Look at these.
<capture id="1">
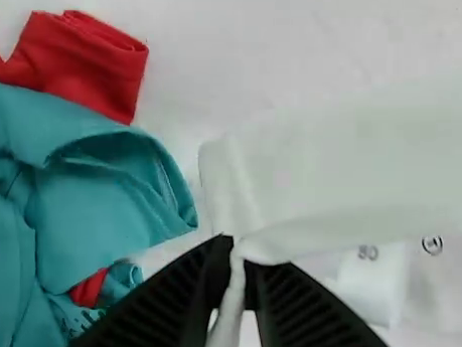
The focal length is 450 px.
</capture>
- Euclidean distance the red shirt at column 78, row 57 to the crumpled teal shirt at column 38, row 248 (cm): 9.9
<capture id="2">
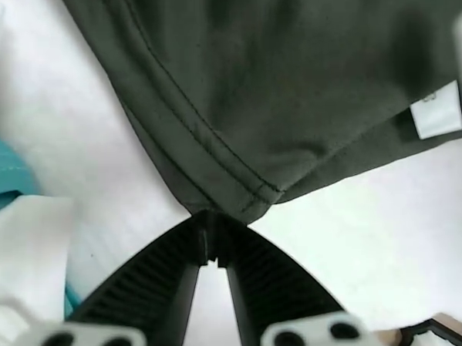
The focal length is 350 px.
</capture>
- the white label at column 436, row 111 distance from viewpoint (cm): 13.4
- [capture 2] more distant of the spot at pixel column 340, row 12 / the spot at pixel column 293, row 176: spot at pixel column 293, row 176
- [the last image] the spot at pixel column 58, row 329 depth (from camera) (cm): 7.4
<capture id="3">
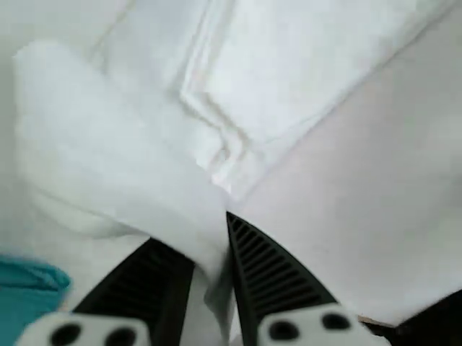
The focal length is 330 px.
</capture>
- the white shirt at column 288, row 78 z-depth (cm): 19.2
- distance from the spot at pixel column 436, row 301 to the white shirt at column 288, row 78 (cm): 21.4
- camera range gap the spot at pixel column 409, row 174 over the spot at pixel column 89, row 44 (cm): 3.0
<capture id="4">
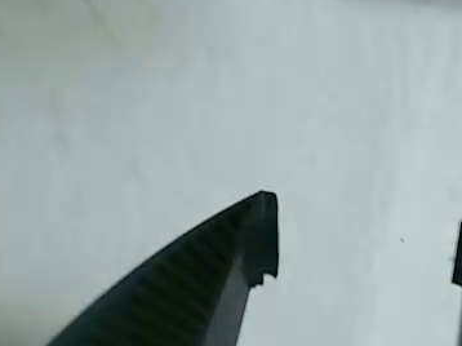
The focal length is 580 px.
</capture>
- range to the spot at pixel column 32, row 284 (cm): 24.3
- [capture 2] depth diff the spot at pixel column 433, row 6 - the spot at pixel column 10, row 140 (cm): -2.1
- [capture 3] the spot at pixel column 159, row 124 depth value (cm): 20.3
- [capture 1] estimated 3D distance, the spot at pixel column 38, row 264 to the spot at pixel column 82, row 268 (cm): 2.3
